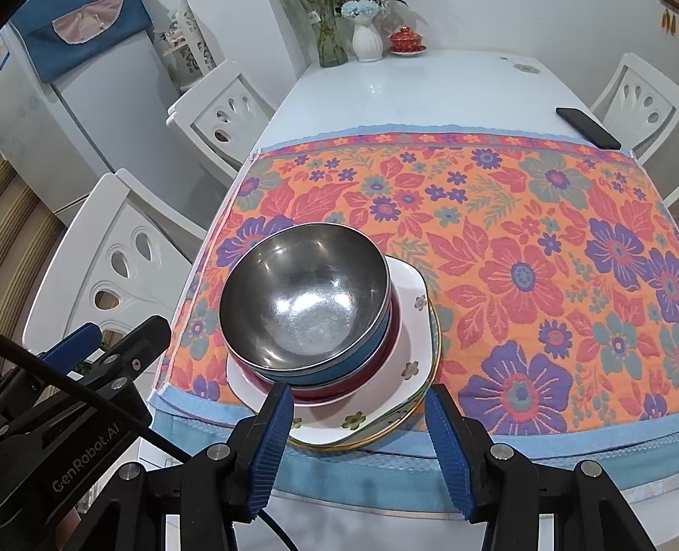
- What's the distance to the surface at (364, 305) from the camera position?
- ~20.9 cm
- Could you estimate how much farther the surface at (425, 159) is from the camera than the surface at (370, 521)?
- ~24.0 cm
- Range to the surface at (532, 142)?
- ~44.2 cm
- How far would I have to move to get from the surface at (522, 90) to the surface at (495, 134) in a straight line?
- ~29.3 cm
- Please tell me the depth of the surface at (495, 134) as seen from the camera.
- ~46.9 cm
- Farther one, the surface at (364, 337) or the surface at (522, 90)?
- The surface at (522, 90)
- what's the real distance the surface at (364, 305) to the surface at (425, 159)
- ~33.6 cm
